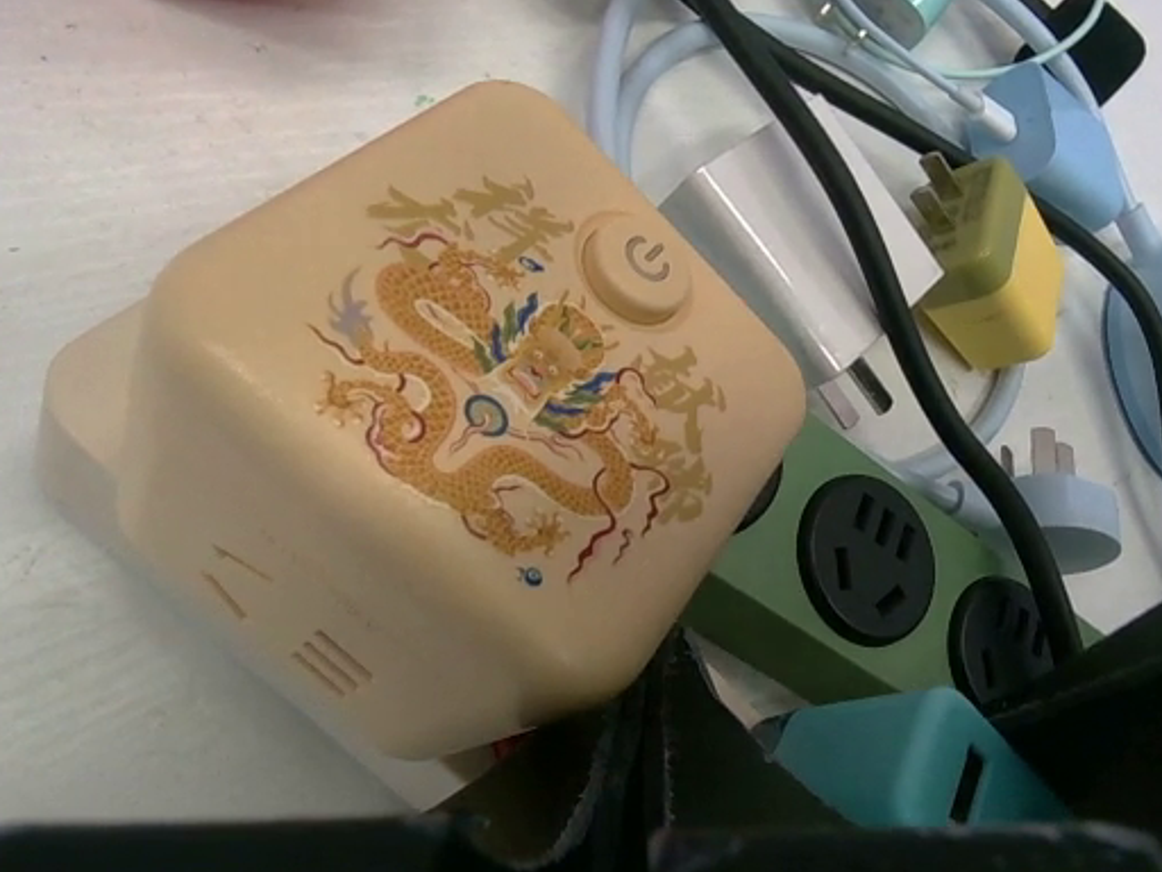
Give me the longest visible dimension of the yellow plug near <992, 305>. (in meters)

0.059m

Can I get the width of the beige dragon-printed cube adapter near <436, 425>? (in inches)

2.9in

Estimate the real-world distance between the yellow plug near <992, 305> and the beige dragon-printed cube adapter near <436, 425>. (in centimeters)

19.9cm

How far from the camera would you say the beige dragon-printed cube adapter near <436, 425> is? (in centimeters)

8.2cm

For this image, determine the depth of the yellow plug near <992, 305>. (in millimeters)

245mm

